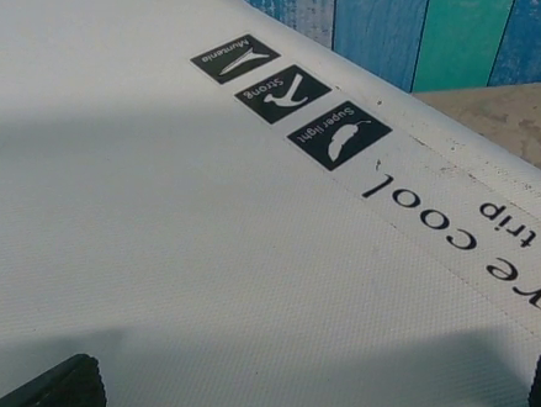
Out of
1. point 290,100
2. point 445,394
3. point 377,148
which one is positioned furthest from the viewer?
point 290,100

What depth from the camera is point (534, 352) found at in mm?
102

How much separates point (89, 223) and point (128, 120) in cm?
4.6

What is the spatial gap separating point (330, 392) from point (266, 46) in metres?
0.141

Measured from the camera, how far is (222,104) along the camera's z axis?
6.82 inches

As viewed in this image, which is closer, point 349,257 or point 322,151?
point 349,257

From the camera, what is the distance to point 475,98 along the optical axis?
0.500 m

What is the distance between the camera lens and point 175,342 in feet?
0.372

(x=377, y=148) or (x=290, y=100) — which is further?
(x=290, y=100)

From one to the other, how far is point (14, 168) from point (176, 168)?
0.053 m

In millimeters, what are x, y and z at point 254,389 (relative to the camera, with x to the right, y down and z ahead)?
(-3, 40, 104)

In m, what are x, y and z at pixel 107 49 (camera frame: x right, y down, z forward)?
(-0.065, -0.062, 0.201)

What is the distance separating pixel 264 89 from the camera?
6.96 inches

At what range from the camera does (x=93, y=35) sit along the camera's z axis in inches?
8.21

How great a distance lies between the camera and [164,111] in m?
0.173

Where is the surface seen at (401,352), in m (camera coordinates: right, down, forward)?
(0.030, 0.034, 0.106)

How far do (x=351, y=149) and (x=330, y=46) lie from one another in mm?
375

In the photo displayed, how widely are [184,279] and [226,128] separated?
0.196ft

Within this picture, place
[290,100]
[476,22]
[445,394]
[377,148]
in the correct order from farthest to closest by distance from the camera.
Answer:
1. [476,22]
2. [290,100]
3. [377,148]
4. [445,394]

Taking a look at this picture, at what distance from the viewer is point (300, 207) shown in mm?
138

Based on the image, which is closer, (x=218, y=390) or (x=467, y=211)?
(x=218, y=390)

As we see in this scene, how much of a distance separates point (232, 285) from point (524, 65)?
0.544 metres

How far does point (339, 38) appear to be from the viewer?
0.491 m
